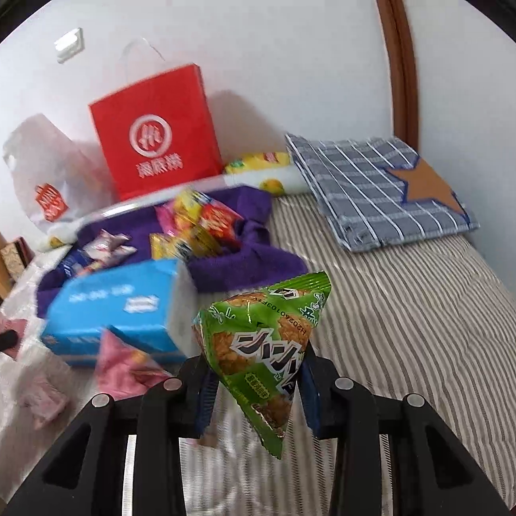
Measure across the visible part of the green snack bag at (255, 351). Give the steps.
Actual size ≈ 4.6 cm
Opposite edges: (194, 333), (300, 364)
Apparent size = √((300 − 194)² + (364 − 333)²) = 110 px
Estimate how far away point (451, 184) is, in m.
0.377
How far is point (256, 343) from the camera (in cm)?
9.4
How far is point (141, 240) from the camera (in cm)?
36.5
